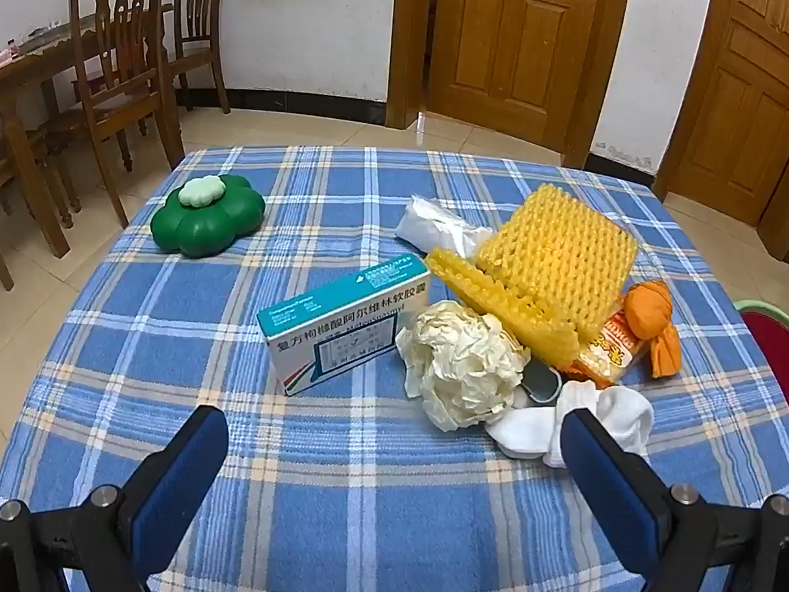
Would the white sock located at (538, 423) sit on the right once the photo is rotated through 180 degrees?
no
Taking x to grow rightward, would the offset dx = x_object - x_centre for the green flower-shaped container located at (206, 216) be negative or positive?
negative
